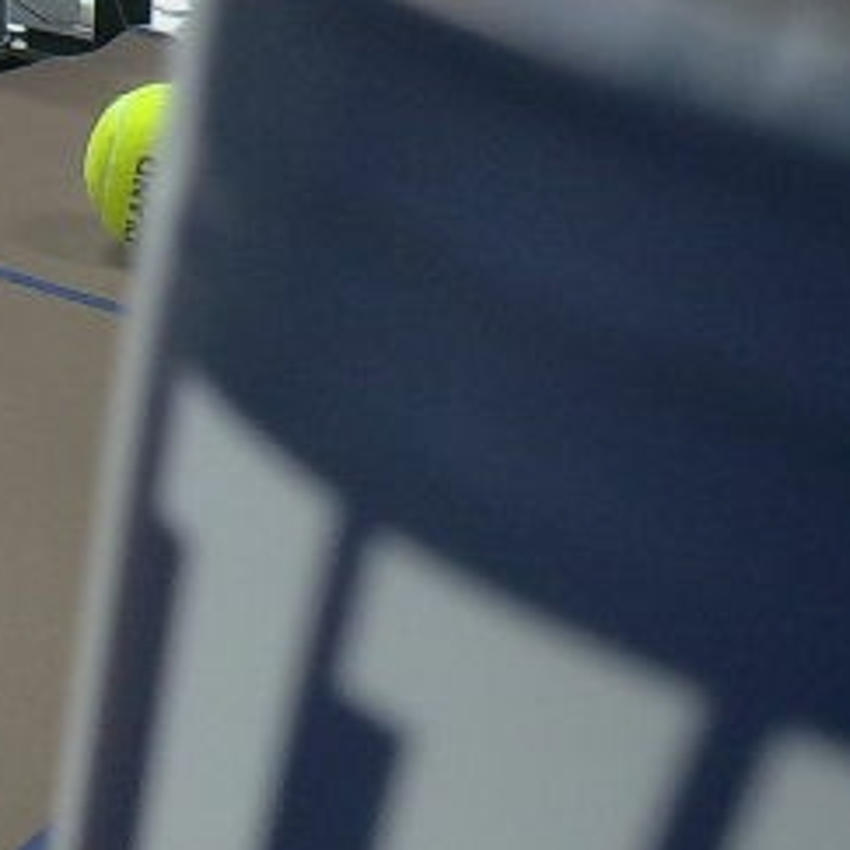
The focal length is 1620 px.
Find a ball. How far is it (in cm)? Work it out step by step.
Position in the image: (124, 141)
Edge pixels: (105, 229), (136, 89)
Apparent size = sqrt((136 - 105)^2 + (229 - 89)^2) = 143 px
Physical size ≈ 5.5 cm
Depth = focal length * physical size / apparent size = 1620 * 5.5 / 143 = 62.3 cm
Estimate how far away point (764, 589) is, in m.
0.089
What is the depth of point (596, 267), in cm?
8.9
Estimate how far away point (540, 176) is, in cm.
9.0
